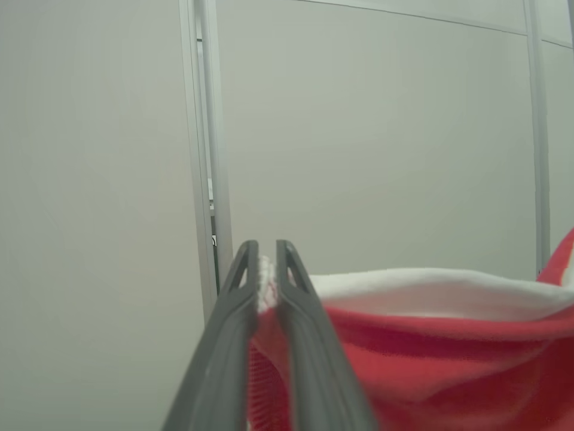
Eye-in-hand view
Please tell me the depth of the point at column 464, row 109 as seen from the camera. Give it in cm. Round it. 86 centimeters
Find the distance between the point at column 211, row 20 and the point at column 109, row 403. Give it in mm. 836 millimeters
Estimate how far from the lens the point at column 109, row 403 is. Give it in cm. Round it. 55 centimeters
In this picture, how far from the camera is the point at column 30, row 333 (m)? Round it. 0.50 meters
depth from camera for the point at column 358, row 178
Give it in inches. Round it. 30 inches
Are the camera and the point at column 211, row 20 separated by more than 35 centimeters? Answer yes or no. yes
